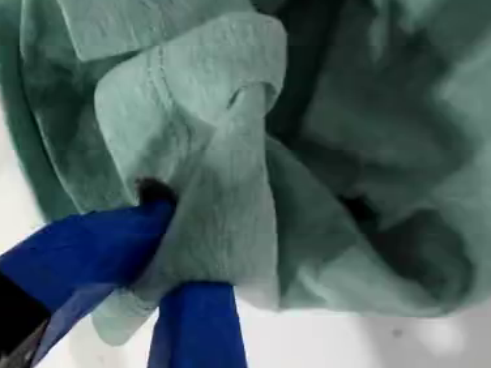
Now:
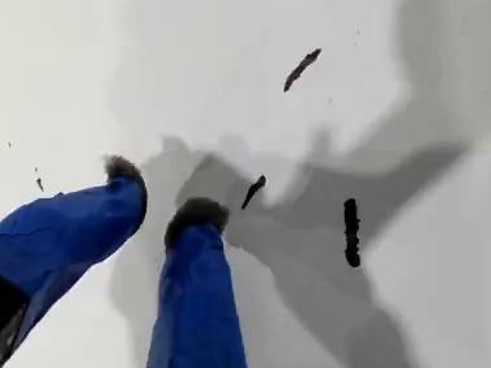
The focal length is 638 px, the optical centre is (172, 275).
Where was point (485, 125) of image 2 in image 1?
out of view
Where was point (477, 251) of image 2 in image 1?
out of view
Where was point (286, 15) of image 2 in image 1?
out of view
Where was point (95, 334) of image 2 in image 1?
out of view
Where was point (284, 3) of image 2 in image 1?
out of view
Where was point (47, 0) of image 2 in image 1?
out of view
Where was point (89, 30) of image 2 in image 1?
out of view
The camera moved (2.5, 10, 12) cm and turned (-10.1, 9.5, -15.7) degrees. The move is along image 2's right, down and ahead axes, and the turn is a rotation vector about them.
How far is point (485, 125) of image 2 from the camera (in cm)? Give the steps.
In image 1: out of view, so can't triangulate
Depth ≈ 13.9 cm
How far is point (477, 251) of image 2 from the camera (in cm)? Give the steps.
In image 1: out of view, so can't triangulate
Depth ≈ 14.6 cm
